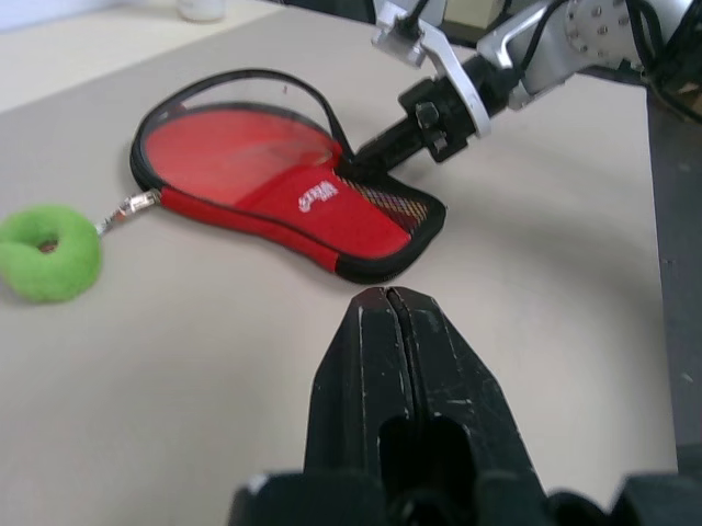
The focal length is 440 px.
Could you tell me how far apart the point at (x=102, y=233) and the point at (x=251, y=173) really are (cm)? Answer in JSON.
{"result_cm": 11.2}
Report the point-to-point distance between the point at (x=631, y=220) and the point at (x=228, y=214). In cm, please. Answer in JSON.
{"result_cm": 31.3}
How far does the point at (x=559, y=329) sit from the point at (x=319, y=306) (cm)? Answer in JSON.
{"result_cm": 14.5}
I'm trying to figure out if the point at (x=251, y=173) or the point at (x=559, y=329) is closer to the camera. Which? Answer in JSON.
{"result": "point at (x=559, y=329)"}
In this image, which is closer: the point at (x=228, y=214) or the point at (x=631, y=220)? Answer in JSON.
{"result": "point at (x=228, y=214)"}
The point at (x=319, y=306) closer than the point at (x=408, y=59)? Answer in JSON.
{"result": true}
